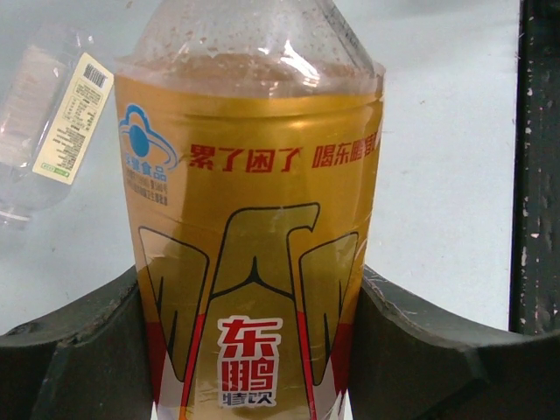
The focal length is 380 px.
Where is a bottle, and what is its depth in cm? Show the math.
Position in the image: (44, 124)
Edge pixels: (2, 226), (81, 31)
Size in the image = √((81 − 2)² + (226 − 31)²) = 210 px
Physical size ≈ 22.5 cm
Distance = focal length × physical size / size in the image = 380 × 22.5 / 210 = 40.7 cm
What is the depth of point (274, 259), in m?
0.079
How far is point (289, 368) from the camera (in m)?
0.095
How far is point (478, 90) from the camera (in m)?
0.315
